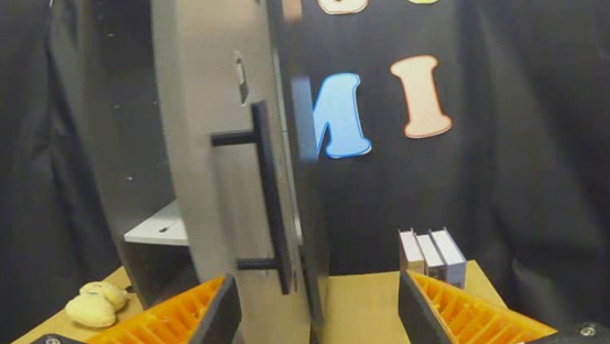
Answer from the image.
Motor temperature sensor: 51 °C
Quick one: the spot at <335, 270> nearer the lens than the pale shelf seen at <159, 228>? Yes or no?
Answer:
no
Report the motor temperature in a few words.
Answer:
51 °C
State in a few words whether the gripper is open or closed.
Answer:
It is open
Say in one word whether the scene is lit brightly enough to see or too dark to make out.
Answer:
Bright
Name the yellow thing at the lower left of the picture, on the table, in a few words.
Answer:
A yellow plush toy
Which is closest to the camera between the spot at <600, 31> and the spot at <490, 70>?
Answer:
Pretty sure it's the spot at <600, 31>.
